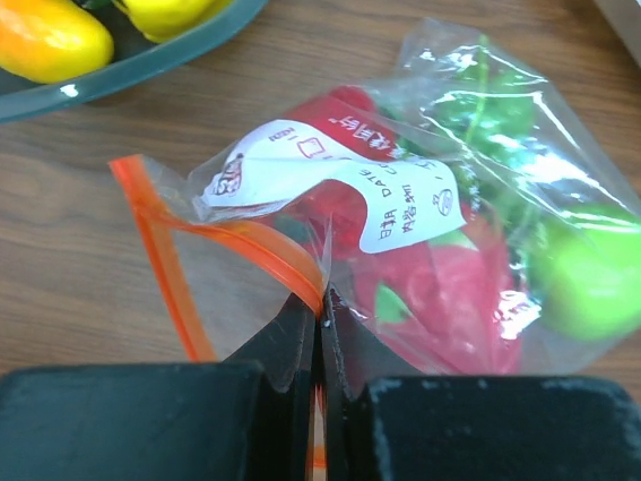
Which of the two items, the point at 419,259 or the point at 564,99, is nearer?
the point at 419,259

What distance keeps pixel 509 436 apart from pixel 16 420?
3.5 cm

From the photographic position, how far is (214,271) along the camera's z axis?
316mm

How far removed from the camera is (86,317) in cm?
31.9

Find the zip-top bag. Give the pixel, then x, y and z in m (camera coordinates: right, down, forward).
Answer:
(449, 218), at (0.065, -0.011, 0.223)

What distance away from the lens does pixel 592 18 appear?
300 millimetres

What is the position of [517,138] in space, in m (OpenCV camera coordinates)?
(0.118, -0.061, 0.265)

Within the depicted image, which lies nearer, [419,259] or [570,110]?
[419,259]

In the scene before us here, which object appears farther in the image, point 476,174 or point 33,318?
point 33,318

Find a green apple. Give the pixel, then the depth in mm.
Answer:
(596,275), 256 mm

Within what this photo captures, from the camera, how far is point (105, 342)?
32.0cm

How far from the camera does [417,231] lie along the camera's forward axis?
0.690 feet

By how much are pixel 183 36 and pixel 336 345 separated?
0.203 metres

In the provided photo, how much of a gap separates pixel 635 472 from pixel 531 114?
0.277m

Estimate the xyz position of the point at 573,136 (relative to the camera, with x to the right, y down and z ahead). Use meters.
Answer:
(0.158, -0.065, 0.274)

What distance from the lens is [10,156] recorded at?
310mm

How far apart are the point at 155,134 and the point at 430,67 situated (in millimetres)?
192

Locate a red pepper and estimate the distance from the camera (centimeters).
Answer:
(449, 298), 22.2 centimeters

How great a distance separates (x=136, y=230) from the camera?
12.36 inches

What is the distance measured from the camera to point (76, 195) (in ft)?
1.024
